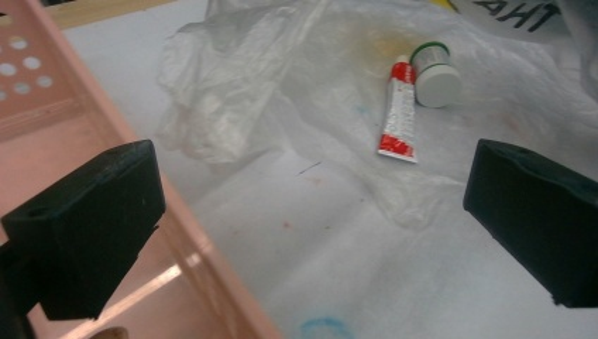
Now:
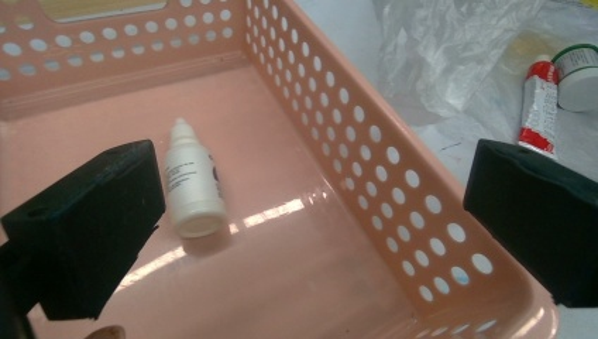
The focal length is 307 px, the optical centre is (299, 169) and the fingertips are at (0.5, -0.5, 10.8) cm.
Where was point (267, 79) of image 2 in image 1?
[97, 129]
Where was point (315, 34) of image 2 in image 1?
[87, 86]
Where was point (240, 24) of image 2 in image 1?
[58, 70]
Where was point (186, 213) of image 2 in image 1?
out of view
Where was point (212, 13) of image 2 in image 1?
[11, 63]
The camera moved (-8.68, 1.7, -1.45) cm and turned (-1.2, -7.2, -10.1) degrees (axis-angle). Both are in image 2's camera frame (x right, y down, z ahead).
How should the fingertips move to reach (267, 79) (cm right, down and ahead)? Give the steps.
Same point in image 1: (97, 129)
Lens distortion: small
With the camera's turn undone = (97, 129) rotated by (1.2, 7.2, 10.1) degrees = (157, 96)
Disparity in x = 157 - 267 = -110 px
Pixels from centre = 157 - 299 = -142 px
Depth = (focal length · move right - pixels from centre · move ahead) / disparity = (307 · (-8.68) - (-142) · (-1.45)) / (-110) = (-2664.76 - 205.9) / (-110) = -2870.66 / (-110) = 26.1 cm
Right of the camera = (x - centre x) · depth / focal length = (267 - 299) · 26.1 / 307 = -2.7 cm
Down from the camera = (y - centre y) · depth / focal length = (79 - 169) · 26.1 / 307 = -7.7 cm
From the fingertips = (right, down, depth) - fingertips = (-2.7, -7.7, 26.1) - (0.5, -0.5, 10.8) = (-3.2, -7.2, 15.3) cm
Would closing now pinch that exact spot? no
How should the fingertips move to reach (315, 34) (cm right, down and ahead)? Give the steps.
Same point in image 1: (87, 86)
Lens distortion: small
With the camera's turn undone = (87, 86) rotated by (1.2, 7.2, 10.1) degrees = (155, 55)
Disparity in x = 155 - 315 = -160 px
Pixels from centre = 155 - 299 = -144 px
Depth = (focal length · move right - pixels from centre · move ahead) / disparity = (307 · (-8.68) - (-144) · (-1.45)) / (-160) = (-2664.76 - 208.8) / (-160) = -2873.56 / (-160) = 18.0 cm
Right of the camera = (x - centre x) · depth / focal length = (315 - 299) · 18.0 / 307 = 0.9 cm
Down from the camera = (y - centre y) · depth / focal length = (34 - 169) · 18.0 / 307 = -7.9 cm
From the fingertips = (right, down, depth) - fingertips = (0.9, -7.9, 18.0) - (0.5, -0.5, 10.8) = (0.4, -7.4, 7.2) cm
Would closing now pinch that exact spot? no
